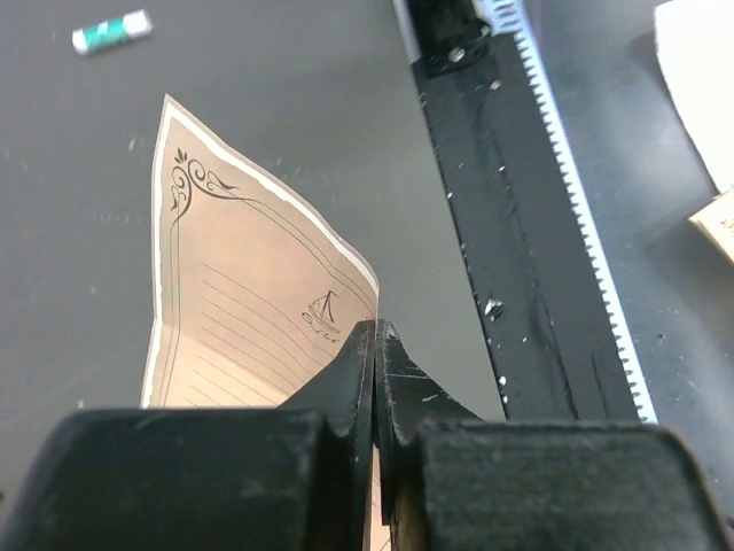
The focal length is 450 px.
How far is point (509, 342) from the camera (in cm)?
41.9
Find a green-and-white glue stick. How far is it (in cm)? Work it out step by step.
Location: (133, 25)
Edges: (74, 44), (149, 20)
Apparent size = √((149 − 74)² + (44 − 20)²) = 79 px
True size ≈ 8.6 cm
Depth = focal length × true size / apparent size = 450 × 8.6 / 79 = 49.0 cm
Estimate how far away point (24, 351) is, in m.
0.452
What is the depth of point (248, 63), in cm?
48.6
